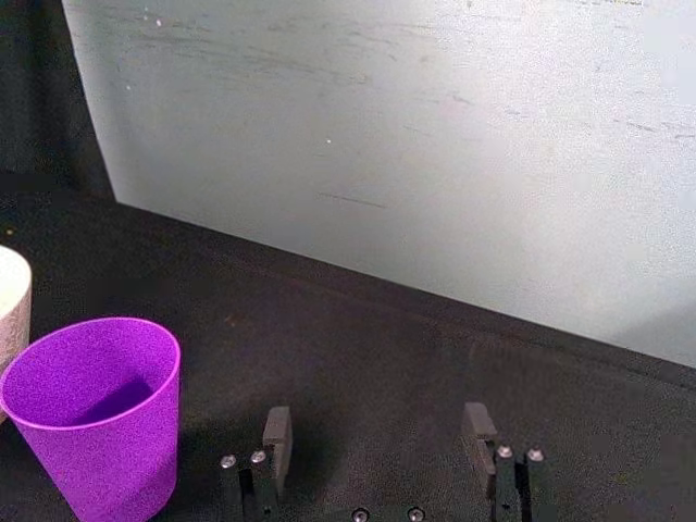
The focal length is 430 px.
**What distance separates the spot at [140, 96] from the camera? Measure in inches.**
Close to 31.1 inches.

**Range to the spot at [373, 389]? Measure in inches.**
It's 11.8 inches away.

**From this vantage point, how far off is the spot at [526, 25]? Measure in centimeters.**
Depth: 53.2 centimeters.

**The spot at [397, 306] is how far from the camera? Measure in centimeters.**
About 37.8 centimeters.

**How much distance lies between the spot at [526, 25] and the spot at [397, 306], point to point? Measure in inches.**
roughly 16.2 inches

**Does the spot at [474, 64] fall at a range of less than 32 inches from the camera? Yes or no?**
yes

